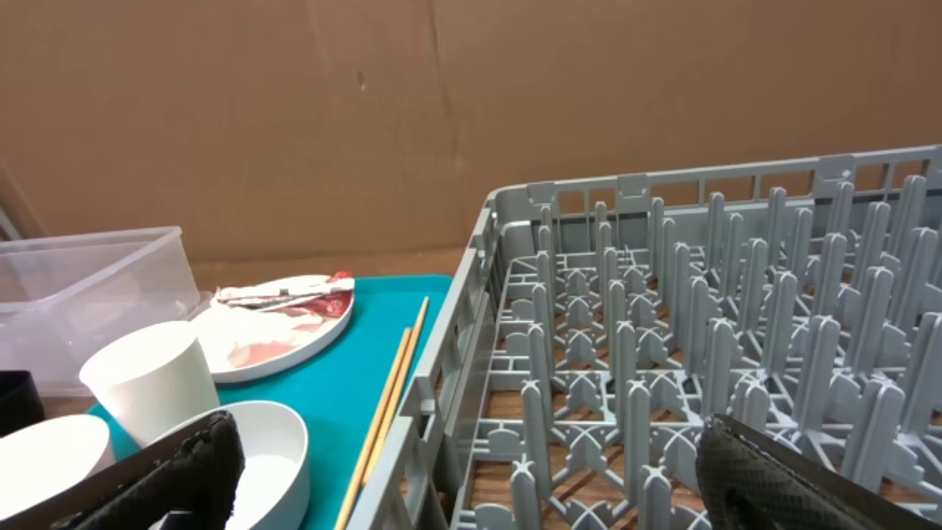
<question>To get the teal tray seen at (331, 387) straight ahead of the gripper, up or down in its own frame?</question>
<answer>down</answer>
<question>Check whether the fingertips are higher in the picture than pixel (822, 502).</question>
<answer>Yes</answer>
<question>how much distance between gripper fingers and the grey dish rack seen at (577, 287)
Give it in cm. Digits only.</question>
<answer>38.6</answer>
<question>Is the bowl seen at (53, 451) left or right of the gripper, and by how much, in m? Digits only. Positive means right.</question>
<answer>-0.306</answer>
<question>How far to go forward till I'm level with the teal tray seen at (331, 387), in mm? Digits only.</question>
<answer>258</answer>
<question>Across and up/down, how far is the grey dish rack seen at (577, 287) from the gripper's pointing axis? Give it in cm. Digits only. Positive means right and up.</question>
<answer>[10.5, -14.3]</answer>
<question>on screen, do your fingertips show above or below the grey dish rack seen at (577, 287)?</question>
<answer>Below</answer>
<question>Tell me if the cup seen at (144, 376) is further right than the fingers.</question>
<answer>No</answer>
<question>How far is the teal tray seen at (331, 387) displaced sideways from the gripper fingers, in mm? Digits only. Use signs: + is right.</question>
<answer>-118</answer>
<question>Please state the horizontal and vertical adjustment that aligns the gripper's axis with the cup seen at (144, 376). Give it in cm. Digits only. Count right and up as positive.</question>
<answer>[-21.9, -13.2]</answer>
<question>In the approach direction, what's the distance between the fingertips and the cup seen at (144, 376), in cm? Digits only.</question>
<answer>18.7</answer>
